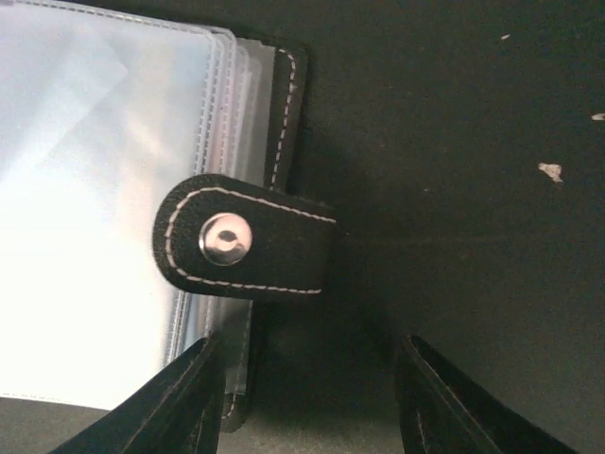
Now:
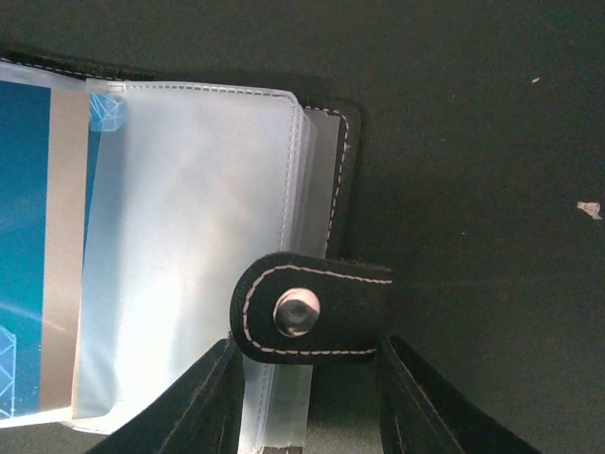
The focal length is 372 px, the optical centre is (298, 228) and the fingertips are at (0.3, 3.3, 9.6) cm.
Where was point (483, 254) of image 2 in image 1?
[443, 211]
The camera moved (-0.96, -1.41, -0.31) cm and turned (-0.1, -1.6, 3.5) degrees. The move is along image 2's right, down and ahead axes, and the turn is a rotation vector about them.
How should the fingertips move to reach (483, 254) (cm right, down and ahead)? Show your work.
Same point in image 1: (443, 211)
Lens distortion: small
With the camera's turn undone = (443, 211) rotated by (0.1, 1.6, -3.5) degrees = (454, 201)
Shift in y = 201 - 254 = -53 px
Pixels from centre = 201 - 228 = -27 px
Depth = (focal length · move down - pixels from centre · move ahead) / shift = (372 · (-1.41) - (-27) · (-0.31)) / (-53) = (-524.52 - 8.37) / (-53) = -532.89 / (-53) = 10.1 cm
Right of the camera = (x - centre x) · depth / focal length = (483 - 298) · 10.1 / 372 = 5.0 cm
Down from the camera = (y - centre y) · depth / focal length = (254 - 228) · 10.1 / 372 = 0.7 cm
Offset = (right, down, depth) - fingertips = (5.0, 0.7, 10.1) - (0.3, 3.3, 9.6) = (4.7, -2.6, 0.5) cm
Between the fingers? no
